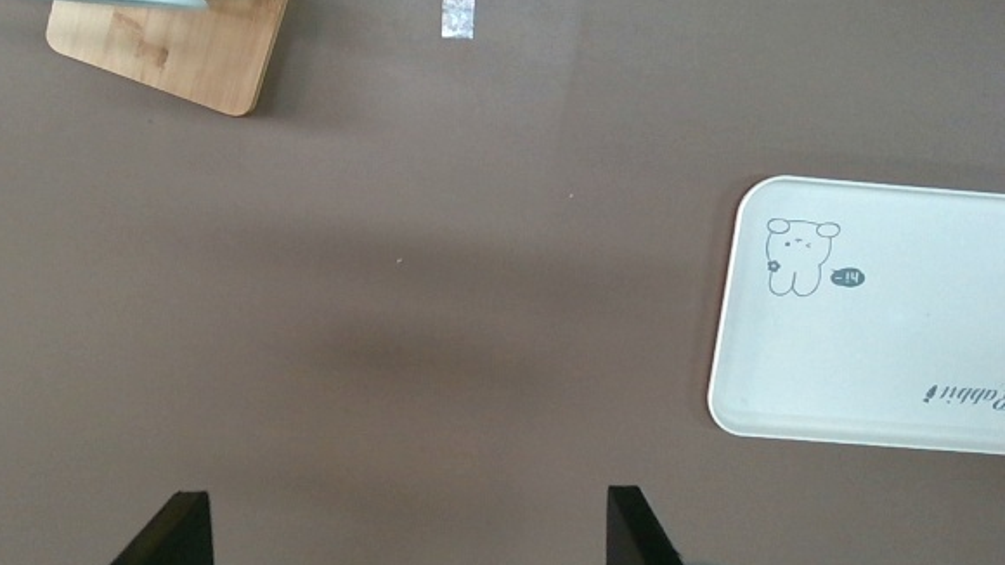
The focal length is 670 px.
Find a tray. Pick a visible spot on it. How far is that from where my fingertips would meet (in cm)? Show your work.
Where the fingertips would meet: at (413, 504), depth ~ 16.4 cm
Tray: at (863, 311), depth ~ 55.1 cm
Forward = object depth - fingertip depth = 55.1 - 16.4 = 38.7 cm
Right of the fingertips ~ 34.8 cm
Down from the fingertips ~ -1.2 cm
Distance = sqrt(forward**2 + right**2 + down**2) = sqrt(38.7**2 + 34.8**2 + (-1.2)**2) = 52.1 cm
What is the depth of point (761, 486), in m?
0.582
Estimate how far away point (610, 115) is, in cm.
52.3
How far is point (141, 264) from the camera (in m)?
0.544
